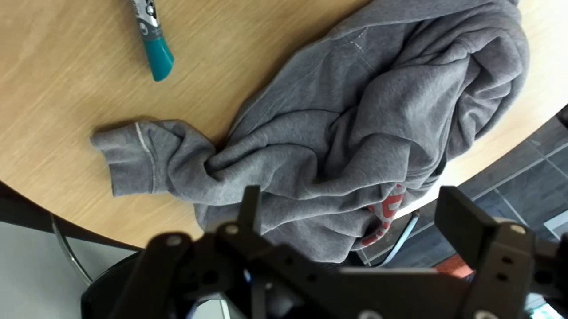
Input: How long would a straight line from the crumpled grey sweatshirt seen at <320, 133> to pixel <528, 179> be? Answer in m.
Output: 2.826 m
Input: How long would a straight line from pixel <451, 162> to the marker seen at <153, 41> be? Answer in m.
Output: 0.567 m
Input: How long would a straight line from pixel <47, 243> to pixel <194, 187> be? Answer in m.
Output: 1.130 m
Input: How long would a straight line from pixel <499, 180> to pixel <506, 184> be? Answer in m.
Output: 0.057 m
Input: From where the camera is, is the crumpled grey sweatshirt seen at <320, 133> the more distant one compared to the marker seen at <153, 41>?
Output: yes
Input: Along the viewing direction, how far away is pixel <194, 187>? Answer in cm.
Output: 32.8 cm
